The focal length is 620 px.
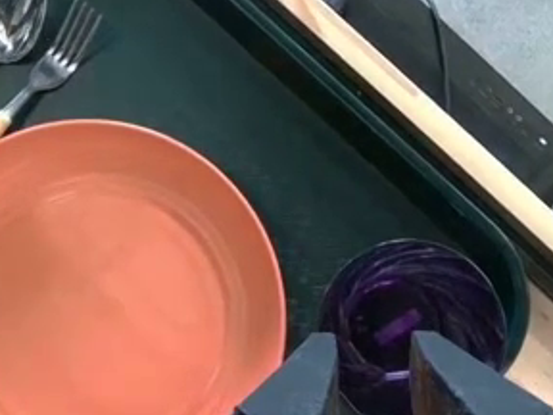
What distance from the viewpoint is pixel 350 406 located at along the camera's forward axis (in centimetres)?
38.5

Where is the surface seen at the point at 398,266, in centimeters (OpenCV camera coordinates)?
(6.4, 3.0, 31.7)

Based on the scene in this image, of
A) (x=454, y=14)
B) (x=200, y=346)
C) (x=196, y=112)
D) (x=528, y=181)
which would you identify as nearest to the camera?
(x=200, y=346)

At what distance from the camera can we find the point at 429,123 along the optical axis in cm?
40.6

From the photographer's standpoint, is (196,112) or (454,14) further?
(454,14)

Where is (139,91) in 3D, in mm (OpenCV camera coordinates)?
(-92, -78, 436)

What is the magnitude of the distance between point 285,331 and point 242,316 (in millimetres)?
36

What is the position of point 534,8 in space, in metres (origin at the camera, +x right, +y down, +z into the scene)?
(0.547, -0.418, 1.300)

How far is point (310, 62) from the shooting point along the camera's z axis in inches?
16.17

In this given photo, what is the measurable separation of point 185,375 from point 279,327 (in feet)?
0.249

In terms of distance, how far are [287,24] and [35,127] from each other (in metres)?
0.172

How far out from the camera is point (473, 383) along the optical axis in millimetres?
79

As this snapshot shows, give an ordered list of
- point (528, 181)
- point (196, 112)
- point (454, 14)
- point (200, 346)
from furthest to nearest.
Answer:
1. point (454, 14)
2. point (528, 181)
3. point (196, 112)
4. point (200, 346)

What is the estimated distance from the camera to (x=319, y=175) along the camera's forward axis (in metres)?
0.415

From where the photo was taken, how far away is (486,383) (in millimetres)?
79

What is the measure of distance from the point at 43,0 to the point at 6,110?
7.7 cm

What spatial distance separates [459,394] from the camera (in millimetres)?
76

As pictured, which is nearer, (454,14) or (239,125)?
(239,125)

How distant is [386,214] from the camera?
16.04 inches

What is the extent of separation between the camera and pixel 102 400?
402 millimetres

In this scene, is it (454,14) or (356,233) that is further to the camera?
(454,14)

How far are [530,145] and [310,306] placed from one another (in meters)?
0.483

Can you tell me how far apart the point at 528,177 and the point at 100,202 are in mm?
544
